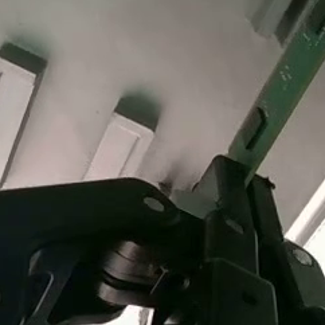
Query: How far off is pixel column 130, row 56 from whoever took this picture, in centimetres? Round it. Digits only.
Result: 20
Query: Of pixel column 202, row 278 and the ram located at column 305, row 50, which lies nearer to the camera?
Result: pixel column 202, row 278
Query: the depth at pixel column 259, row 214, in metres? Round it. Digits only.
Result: 0.14
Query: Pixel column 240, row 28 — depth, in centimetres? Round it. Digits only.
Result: 20
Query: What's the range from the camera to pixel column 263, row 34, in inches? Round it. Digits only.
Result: 7
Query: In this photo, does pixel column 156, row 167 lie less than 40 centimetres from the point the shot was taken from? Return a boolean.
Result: True
